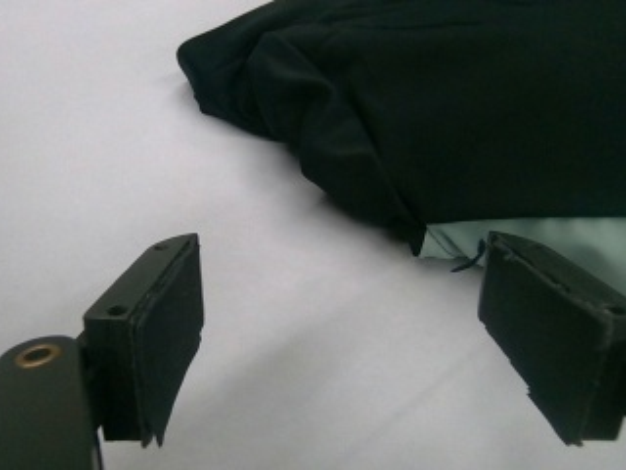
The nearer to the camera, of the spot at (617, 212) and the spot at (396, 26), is the spot at (617, 212).
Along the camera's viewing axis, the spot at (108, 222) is 163 millimetres out.
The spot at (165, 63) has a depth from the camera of 230 millimetres.
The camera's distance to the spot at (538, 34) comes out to 152 millimetres.
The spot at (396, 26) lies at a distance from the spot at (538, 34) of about 52 millimetres.
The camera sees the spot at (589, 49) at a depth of 145 millimetres.
